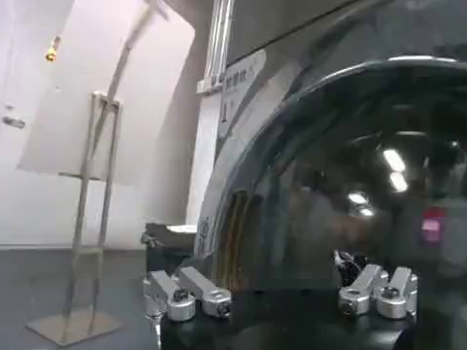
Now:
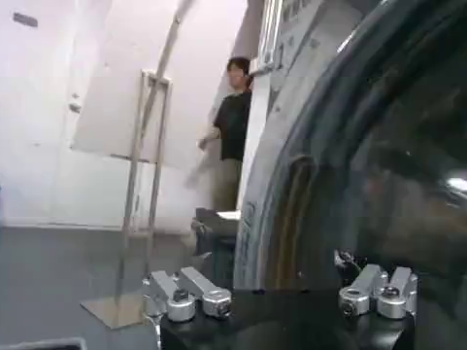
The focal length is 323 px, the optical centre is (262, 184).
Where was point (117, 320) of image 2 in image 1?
[67, 337]
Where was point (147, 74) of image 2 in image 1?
[98, 96]
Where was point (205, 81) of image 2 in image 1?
[155, 102]
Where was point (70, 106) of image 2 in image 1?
[3, 119]
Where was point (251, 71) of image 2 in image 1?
[199, 92]
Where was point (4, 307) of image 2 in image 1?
out of view
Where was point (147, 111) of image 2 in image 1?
[97, 131]
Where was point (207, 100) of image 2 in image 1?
[157, 120]
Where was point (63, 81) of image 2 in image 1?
out of view
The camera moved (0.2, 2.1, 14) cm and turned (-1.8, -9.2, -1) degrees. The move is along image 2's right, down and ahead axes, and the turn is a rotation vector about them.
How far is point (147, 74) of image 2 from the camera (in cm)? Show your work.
Same point in image 1: (98, 96)
Lens distortion: small
Corrected for the turn = (98, 96) rotated by (1.8, 9.2, 1) degrees = (159, 89)
Disparity in y = 89 - 74 = 15 px
Pixels from centre = 89 - 184 = -95 px
Depth = (focal length * move down - pixels from centre * move ahead) / disparity = (323 * 2.1 - (-95) * 14) / 15 = (678.3 - (-1330)) / 15 = 2008.3 / 15 = 133.9 cm
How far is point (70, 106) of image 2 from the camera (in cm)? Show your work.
Same point in image 1: (3, 119)
Lens distortion: small
Corrected for the turn = (3, 119) rotated by (1.8, 9.2, 1) degrees = (79, 112)
Disparity in x = 79 - 70 = 9 px, too small to triangulate
Depth ≈ 277.8 cm
